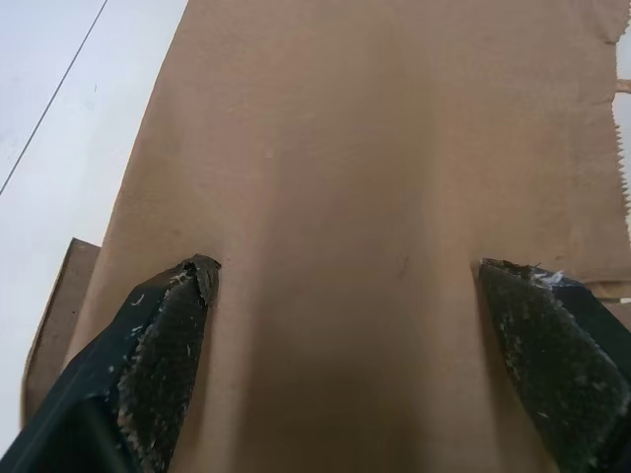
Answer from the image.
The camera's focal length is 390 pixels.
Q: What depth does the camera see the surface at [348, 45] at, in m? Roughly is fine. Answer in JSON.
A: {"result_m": 0.13}
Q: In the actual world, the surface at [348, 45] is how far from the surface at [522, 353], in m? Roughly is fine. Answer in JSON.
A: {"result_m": 0.10}
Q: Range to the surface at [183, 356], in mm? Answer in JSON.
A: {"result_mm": 79}
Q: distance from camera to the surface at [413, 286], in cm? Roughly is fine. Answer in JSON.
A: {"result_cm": 10}
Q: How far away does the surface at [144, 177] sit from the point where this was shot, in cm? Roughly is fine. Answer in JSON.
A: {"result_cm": 11}
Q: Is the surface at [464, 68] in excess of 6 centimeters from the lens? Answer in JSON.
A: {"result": true}
